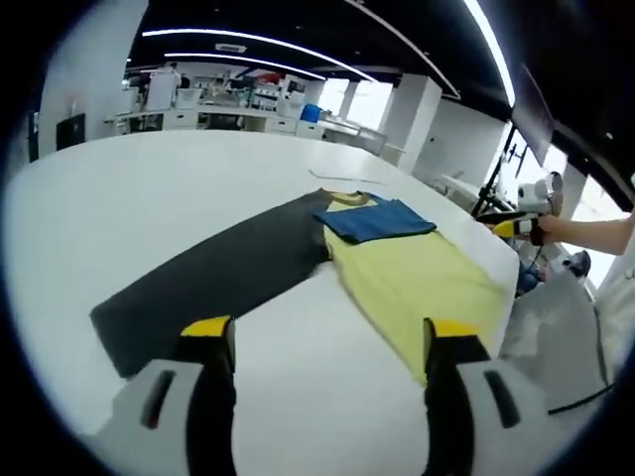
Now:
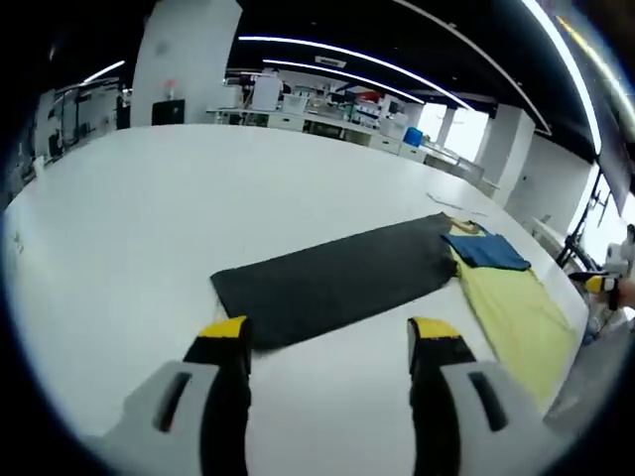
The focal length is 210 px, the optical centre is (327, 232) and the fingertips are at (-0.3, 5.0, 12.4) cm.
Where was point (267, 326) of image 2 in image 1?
[137, 351]
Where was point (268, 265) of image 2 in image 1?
[144, 281]
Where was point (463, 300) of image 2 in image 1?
[338, 286]
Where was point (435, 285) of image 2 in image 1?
[299, 275]
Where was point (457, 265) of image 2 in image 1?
[328, 247]
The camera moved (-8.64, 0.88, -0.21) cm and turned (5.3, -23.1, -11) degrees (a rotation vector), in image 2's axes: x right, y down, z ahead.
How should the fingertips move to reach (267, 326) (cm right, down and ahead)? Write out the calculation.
In image 1: (137, 351)
Lens distortion: too large to triangulate
Depth ≈ 15.5 cm
Right of the camera ≈ -4.9 cm
Down from the camera ≈ 7.7 cm
From the fingertips = (right, down, depth) - fingertips = (-4.9, 7.7, 15.5) - (-0.3, 5.0, 12.4) = (-4.6, 2.7, 3.1) cm
If I closed now, would that point be between the fingertips? no
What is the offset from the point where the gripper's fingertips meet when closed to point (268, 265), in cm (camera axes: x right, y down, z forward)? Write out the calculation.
In image 1: (144, 281)
Lens distortion: too large to triangulate
Depth ≈ 21.2 cm
Right of the camera ≈ -6.1 cm
Down from the camera ≈ 3.4 cm
From the fingertips = (right, down, depth) - fingertips = (-6.1, 3.4, 21.2) - (-0.3, 5.0, 12.4) = (-5.8, -1.6, 8.8) cm
If I closed now, would that point be between the fingertips? no
